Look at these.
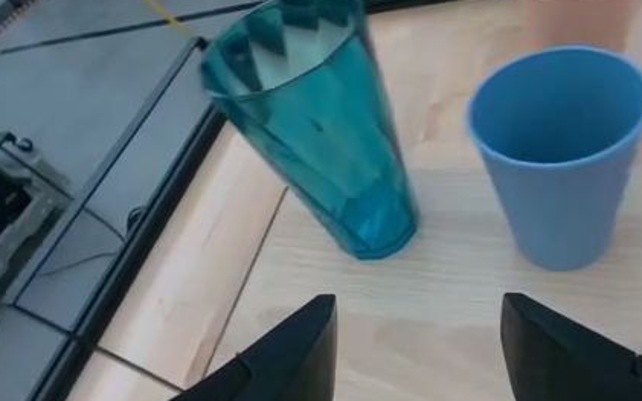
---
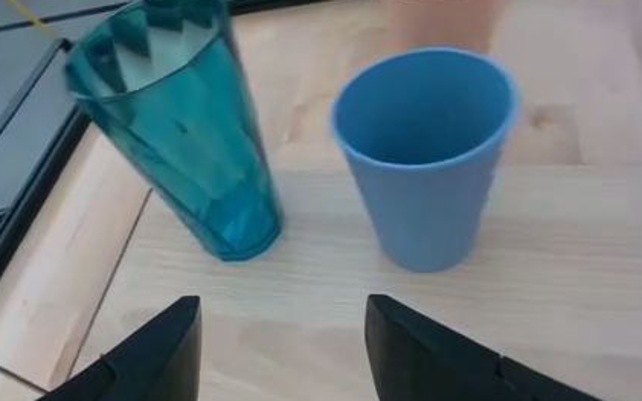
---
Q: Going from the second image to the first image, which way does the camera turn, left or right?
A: Left.
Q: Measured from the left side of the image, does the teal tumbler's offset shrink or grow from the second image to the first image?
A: Grow.
